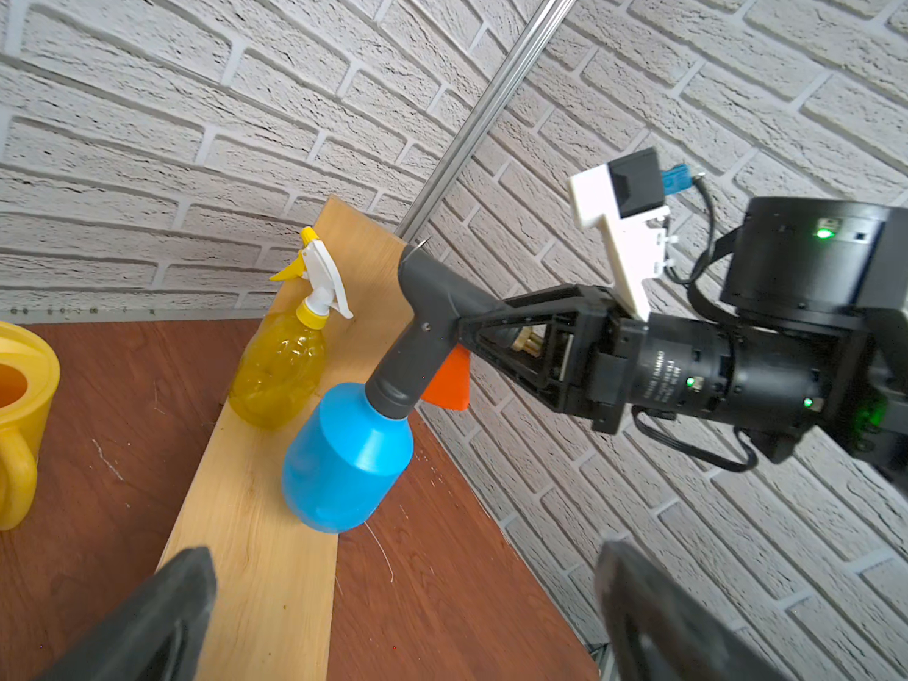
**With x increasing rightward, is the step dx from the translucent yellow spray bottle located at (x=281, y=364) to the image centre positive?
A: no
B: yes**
B

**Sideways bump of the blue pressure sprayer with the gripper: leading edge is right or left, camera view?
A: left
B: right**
A

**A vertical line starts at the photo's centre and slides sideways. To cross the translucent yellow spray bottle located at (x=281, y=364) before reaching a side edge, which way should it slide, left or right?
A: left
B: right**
A

